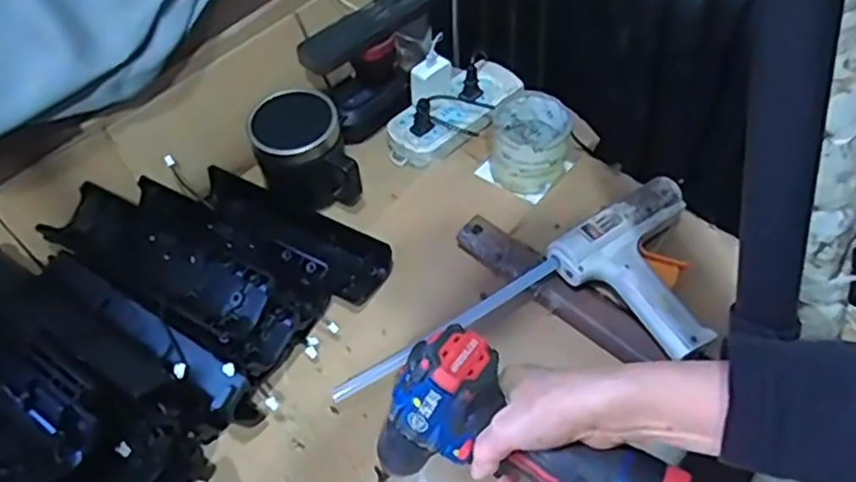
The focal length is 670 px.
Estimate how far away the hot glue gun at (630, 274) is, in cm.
66.5
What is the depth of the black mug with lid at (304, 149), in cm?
74.5
